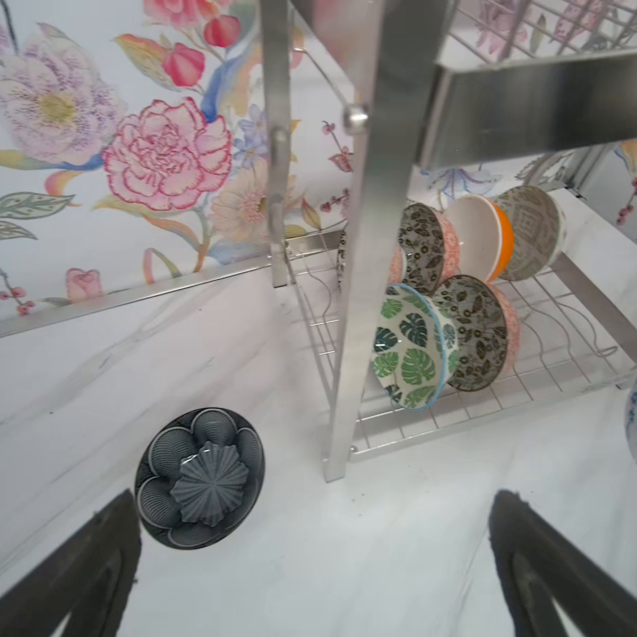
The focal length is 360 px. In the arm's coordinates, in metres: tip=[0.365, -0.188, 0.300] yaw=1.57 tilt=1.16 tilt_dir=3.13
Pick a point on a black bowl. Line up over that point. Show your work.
Black bowl: pixel (200, 479)
Where the gripper would land: (308, 592)
Offset right in the image ≈ -0.109 m
Offset up in the image ≈ 0.084 m
Image right, in the arm's axes = (cos(yaw), sin(yaw)) = (cos(1.57), sin(1.57)) = (0.001, 1.000)
Image up, in the arm's axes = (-sin(yaw), cos(yaw)) = (-1.000, 0.001)
Move = offset right × image right + offset up × image up = -0.109 × (0.001, 1.000) + 0.084 × (-1.000, 0.001) = (-0.084, -0.109) m
Goal = tip + move = (0.365, -0.188) + (-0.084, -0.109) = (0.281, -0.297) m
Distance to move = √((-0.084)² + (-0.109)²) = 0.138 m
Already lined up (within 0.02 m)? 0.138 ≥ 0.02, so no
